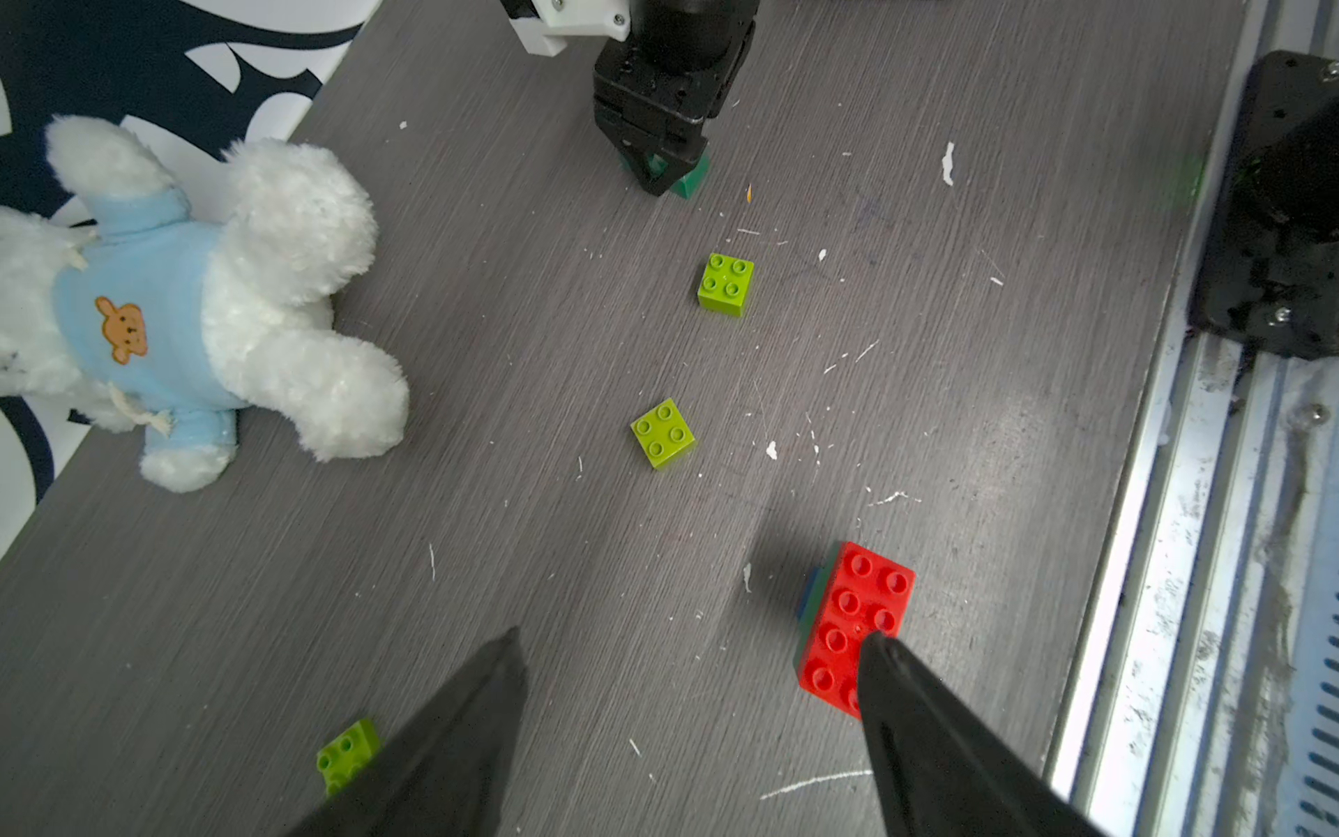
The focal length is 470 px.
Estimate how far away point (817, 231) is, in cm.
34.2
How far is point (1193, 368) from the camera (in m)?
0.286
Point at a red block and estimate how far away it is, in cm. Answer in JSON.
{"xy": [867, 594], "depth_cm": 20.8}
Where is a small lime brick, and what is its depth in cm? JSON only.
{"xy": [662, 431], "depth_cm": 30.1}
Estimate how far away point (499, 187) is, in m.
0.392
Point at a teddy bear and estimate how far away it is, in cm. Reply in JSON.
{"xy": [164, 318], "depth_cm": 29.3}
